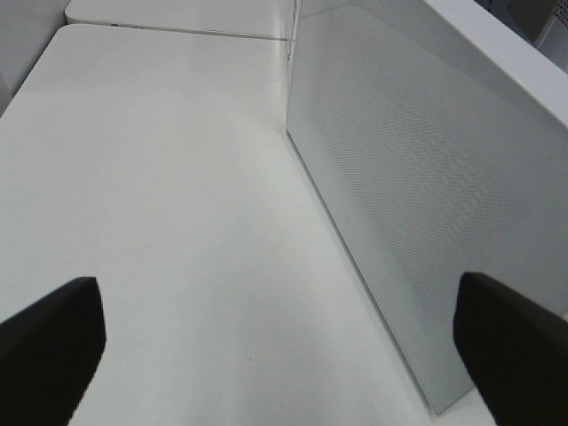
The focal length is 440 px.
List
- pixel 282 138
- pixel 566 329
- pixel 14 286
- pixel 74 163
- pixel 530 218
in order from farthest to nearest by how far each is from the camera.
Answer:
pixel 282 138 → pixel 74 163 → pixel 14 286 → pixel 530 218 → pixel 566 329

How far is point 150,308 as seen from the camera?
0.38m

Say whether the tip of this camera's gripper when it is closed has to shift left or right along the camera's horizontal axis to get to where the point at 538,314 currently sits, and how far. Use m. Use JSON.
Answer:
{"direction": "right", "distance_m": 0.055}

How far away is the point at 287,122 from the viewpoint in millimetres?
542

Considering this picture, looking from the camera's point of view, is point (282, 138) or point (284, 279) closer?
point (284, 279)

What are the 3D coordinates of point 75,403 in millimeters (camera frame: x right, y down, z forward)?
(-49, 50, 106)

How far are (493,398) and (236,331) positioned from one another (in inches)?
11.37

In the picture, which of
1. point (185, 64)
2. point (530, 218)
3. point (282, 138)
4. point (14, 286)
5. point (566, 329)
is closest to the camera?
point (566, 329)

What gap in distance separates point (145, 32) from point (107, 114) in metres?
0.20

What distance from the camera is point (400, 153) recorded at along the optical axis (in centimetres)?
31.5

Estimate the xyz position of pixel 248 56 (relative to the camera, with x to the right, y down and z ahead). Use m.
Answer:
(-0.051, -0.205, 0.655)

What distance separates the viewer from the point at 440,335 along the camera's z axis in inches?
12.36

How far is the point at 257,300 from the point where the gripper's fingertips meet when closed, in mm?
280

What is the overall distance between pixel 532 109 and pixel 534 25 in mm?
416

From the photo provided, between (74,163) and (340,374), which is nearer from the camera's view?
(340,374)

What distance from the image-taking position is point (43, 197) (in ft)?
1.47

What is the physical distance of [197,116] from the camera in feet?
1.82

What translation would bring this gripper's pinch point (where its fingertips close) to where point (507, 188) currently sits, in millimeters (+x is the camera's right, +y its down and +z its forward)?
(116, -34, 107)

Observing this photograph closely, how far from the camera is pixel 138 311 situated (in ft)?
1.24

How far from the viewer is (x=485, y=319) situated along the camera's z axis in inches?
4.20

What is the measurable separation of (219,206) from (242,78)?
0.773 feet

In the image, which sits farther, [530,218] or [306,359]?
[306,359]

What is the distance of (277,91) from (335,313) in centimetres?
33.1

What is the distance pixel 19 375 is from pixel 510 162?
0.726 feet

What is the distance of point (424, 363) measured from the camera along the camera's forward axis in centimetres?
34.6

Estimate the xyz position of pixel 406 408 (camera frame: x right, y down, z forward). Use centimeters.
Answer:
(9.5, 16.6, 34.1)

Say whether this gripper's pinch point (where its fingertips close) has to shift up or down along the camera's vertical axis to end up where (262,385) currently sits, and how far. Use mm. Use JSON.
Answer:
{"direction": "down", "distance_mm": 118}
